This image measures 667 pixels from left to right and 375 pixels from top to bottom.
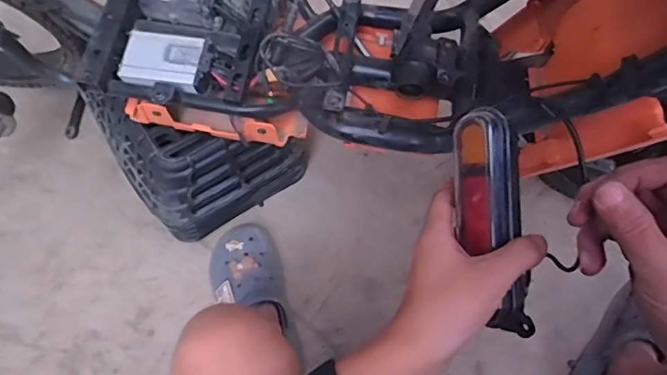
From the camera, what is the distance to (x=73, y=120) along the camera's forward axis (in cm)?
91.4

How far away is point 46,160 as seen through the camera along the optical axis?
0.90 metres

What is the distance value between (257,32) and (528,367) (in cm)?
64.5

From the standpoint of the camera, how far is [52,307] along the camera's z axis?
2.642ft

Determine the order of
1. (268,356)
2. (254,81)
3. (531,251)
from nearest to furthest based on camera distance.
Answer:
1. (531,251)
2. (268,356)
3. (254,81)

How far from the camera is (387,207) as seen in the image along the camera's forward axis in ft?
2.83

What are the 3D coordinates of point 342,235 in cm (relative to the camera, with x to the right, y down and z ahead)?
(1.6, 8.4, 86.5)

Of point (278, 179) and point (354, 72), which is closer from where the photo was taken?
point (354, 72)

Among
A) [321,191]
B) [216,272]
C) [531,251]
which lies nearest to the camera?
[531,251]

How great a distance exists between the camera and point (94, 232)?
2.782 feet

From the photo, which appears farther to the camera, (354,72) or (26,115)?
(26,115)

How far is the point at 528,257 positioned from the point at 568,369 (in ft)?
1.85

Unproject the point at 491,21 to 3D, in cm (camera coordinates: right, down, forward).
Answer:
(34.6, -36.3, 107.9)

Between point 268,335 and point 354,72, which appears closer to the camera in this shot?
point 268,335

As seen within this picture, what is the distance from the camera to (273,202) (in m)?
0.89

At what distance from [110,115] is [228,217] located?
23.8 centimetres

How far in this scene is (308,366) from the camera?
0.80 meters

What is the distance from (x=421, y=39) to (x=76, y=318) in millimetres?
685

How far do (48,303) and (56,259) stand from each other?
2.92 inches

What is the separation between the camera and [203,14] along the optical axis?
0.66m

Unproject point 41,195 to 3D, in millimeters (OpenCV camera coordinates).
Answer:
(-520, 14, 878)

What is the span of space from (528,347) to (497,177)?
0.55m

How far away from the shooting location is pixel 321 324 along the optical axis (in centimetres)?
80.9
